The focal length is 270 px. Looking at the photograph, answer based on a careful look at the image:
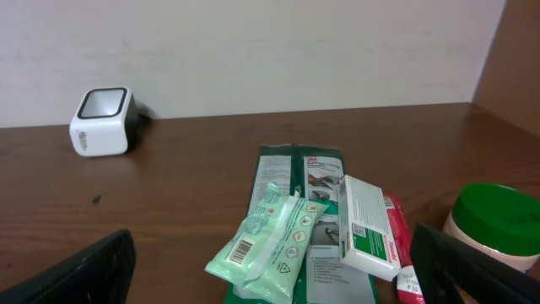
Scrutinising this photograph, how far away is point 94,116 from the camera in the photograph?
459mm

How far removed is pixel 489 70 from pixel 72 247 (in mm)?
816

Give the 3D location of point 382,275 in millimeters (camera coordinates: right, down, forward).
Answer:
(106, 115, 249)

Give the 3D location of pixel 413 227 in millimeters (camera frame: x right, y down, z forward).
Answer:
(171, 90, 321)

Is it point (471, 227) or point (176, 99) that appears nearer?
point (471, 227)

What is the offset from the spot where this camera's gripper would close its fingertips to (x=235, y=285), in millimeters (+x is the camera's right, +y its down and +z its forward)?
(-29, 87, 152)

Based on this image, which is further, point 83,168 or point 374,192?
point 83,168

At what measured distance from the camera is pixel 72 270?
6.7 cm

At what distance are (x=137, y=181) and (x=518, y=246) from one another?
0.439 meters

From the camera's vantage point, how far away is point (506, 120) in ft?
1.840

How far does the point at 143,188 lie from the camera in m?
0.394

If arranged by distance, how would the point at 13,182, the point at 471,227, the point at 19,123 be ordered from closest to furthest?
the point at 471,227 → the point at 13,182 → the point at 19,123

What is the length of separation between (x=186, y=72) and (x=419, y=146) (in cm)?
47.2

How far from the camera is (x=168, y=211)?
1.154 feet

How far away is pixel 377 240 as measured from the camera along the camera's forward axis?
0.881ft

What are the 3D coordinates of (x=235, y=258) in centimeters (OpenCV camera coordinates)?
(-3.0, 10.1, 25.6)

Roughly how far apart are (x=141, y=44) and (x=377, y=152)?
48.8 centimetres

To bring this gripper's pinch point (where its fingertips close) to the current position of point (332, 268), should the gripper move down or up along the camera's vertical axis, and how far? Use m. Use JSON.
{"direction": "down", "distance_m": 0.077}

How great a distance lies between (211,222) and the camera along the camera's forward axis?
1.096 ft

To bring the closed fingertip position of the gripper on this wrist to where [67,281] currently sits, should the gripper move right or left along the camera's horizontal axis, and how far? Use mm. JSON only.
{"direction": "left", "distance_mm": 47}

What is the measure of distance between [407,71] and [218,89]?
0.419 m

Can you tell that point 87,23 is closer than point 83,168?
No

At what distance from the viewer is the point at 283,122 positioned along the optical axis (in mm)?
572

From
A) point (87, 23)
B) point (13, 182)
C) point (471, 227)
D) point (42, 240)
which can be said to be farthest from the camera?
point (87, 23)

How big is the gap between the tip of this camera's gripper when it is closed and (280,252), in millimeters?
174

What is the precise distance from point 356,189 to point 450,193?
14.9cm

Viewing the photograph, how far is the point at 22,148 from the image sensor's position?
502 mm
